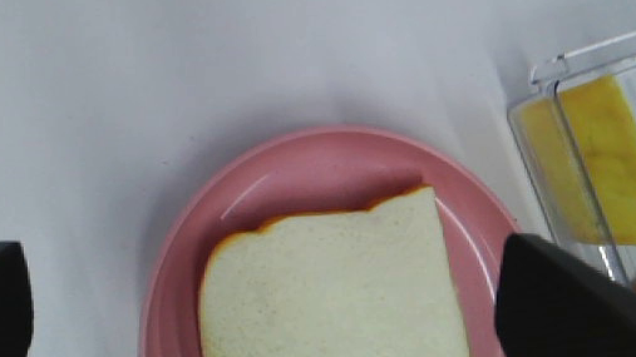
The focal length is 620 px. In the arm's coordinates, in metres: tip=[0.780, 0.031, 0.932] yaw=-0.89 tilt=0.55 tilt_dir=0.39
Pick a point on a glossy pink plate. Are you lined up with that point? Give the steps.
Glossy pink plate: pixel (345, 165)
Going straight down, the gripper lands at: (187, 242)
Gap right in the picture ≈ 0.085 m
Gap up in the picture ≈ 0.040 m
Picture right, in the arm's axes = (cos(yaw), sin(yaw)) = (cos(-0.89), sin(-0.89)) = (0.629, -0.777)
Picture up, in the arm's axes = (-sin(yaw), cos(yaw)) = (0.777, 0.629)
Move = gap right · picture right + gap up · picture up = 0.085 · (0.629, -0.777) + 0.040 · (0.777, 0.629) = (0.085, -0.041) m
Goal = tip + move = (0.780, 0.031) + (0.085, -0.041) = (0.865, -0.010) m
Distance to move = √(0.085² + (-0.041)²) = 0.094 m
Lined up (within 0.02 m)? 0.094 ≥ 0.02, so no
